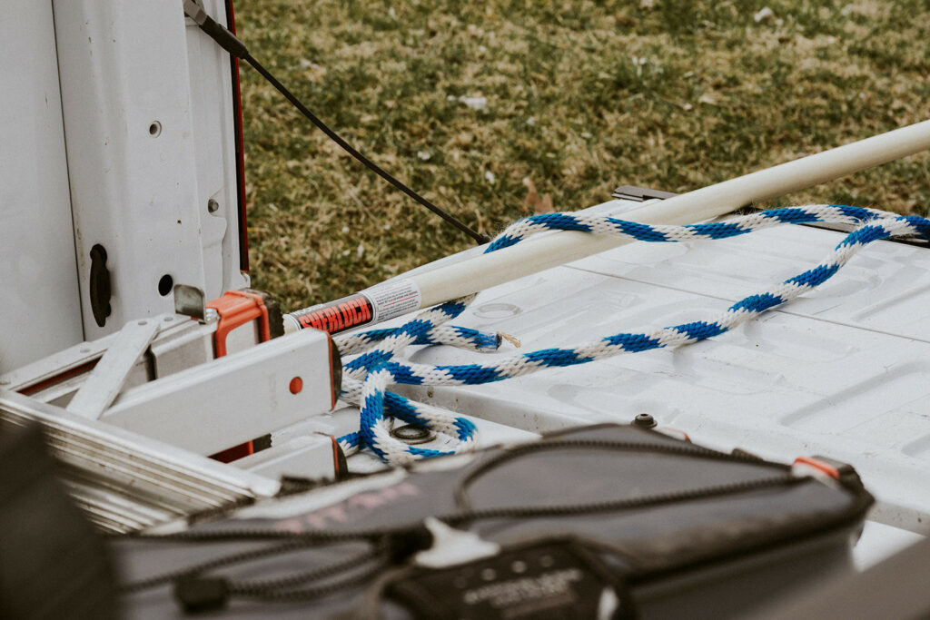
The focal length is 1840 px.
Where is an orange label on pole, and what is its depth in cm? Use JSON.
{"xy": [338, 314], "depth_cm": 177.2}
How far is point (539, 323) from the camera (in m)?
2.034
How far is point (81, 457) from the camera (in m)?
1.324
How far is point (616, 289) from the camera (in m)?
2.140
